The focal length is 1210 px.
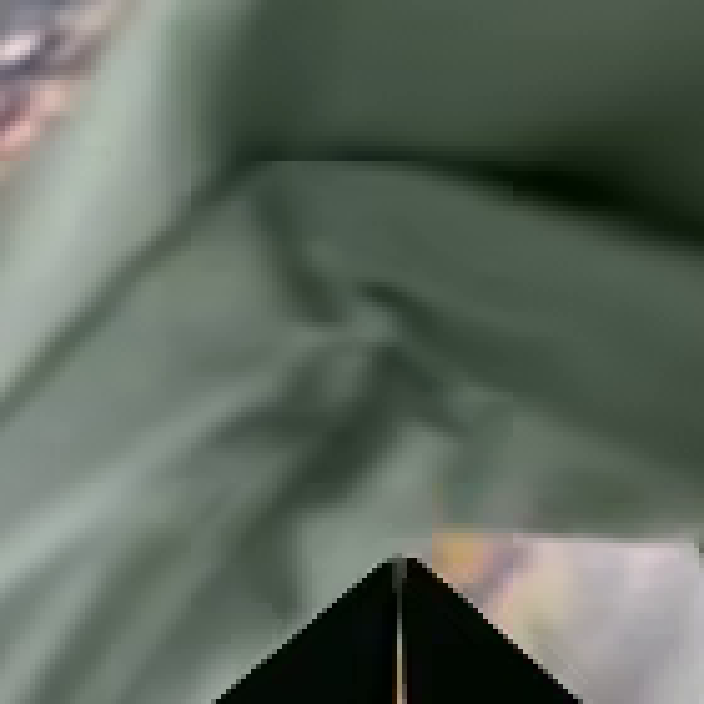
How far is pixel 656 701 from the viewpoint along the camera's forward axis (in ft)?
1.467

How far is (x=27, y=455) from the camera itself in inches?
7.59

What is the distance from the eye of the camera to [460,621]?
5.67 inches

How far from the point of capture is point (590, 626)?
1.271ft

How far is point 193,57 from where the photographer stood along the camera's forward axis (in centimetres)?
19.8

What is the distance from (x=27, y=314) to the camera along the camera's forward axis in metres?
0.184

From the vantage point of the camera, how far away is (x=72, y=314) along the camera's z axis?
0.192m

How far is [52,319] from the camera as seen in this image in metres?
0.189

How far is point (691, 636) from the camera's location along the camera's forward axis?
1.478 ft
